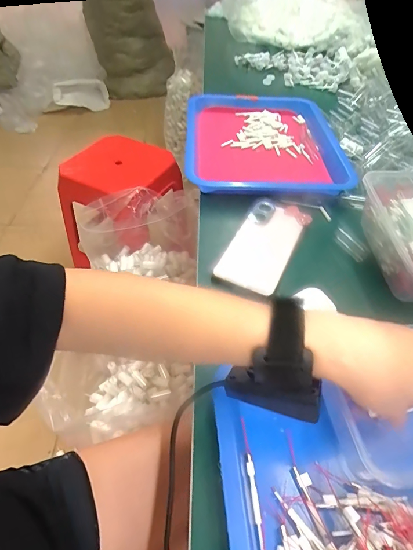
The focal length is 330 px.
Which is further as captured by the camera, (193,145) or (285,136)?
(285,136)

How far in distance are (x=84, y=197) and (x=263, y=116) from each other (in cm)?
57.2

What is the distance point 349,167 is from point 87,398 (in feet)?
2.270

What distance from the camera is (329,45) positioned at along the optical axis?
1.026 metres

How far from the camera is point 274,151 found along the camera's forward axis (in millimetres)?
608

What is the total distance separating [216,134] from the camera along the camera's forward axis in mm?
641

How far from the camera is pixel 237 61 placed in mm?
946

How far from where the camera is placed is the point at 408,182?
42.0 cm

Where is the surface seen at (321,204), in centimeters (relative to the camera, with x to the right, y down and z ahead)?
(17.8, -10.9, 50.9)

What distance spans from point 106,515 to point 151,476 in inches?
2.78

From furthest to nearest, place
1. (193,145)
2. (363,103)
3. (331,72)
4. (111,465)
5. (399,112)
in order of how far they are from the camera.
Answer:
(331,72) > (363,103) > (399,112) > (193,145) > (111,465)

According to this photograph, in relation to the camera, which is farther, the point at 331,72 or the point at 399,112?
the point at 331,72

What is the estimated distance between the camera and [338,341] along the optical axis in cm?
21.0

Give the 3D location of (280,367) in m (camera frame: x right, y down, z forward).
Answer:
(0.045, 0.057, 0.202)

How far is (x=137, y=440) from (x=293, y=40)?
3.999ft

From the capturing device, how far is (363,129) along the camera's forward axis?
630 mm

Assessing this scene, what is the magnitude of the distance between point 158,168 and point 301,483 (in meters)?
1.085

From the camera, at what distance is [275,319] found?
21.3 centimetres

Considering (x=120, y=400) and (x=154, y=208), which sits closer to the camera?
(x=120, y=400)

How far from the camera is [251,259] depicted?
0.425m

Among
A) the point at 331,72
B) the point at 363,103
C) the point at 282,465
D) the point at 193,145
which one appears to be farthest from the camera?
the point at 331,72

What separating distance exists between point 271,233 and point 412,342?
0.844ft

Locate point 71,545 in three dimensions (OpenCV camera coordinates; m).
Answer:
(-0.166, 0.333, 0.404)
